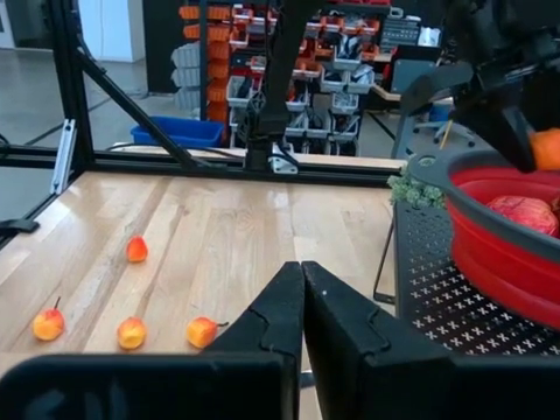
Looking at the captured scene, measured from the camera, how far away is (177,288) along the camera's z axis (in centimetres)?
47.4

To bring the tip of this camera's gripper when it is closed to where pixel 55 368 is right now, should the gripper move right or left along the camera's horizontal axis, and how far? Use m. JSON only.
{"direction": "left", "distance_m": 0.026}

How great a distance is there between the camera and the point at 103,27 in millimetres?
4838

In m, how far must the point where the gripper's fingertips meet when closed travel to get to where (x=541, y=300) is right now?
0.221

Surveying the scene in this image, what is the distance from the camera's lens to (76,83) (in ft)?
2.230

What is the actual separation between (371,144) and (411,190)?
121.14 inches

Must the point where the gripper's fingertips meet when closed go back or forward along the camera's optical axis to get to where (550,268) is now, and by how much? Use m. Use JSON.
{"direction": "forward", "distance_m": 0.119}

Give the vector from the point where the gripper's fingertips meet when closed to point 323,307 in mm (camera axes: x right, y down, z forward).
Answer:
(3, 1, -33)

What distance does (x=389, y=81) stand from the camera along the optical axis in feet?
7.637

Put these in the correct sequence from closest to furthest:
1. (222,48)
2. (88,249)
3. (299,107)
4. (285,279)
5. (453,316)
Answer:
1. (285,279)
2. (453,316)
3. (88,249)
4. (299,107)
5. (222,48)

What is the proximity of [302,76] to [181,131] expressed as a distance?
88.1 cm

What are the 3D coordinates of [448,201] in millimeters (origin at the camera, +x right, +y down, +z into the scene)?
(125, -7, 283)

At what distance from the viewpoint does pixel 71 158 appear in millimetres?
731

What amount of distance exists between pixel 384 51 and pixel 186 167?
214.8 centimetres

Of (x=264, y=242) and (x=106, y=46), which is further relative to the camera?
(x=106, y=46)

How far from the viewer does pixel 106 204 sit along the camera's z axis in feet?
2.123

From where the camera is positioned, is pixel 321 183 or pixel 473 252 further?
pixel 321 183

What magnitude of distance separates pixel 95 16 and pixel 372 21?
4.138 metres

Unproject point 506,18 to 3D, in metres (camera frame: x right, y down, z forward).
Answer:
(0.176, -0.149, 0.298)

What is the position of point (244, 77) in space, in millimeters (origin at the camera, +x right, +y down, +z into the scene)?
(-249, -918, 2596)

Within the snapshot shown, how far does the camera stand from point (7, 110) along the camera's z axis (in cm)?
355.1

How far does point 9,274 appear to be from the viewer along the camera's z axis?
0.464 metres

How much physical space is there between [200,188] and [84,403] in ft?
2.359

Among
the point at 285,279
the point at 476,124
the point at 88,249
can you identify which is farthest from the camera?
the point at 88,249

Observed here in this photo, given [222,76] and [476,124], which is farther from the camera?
[222,76]

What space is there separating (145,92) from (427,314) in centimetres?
455.2

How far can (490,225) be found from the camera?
24.4 cm
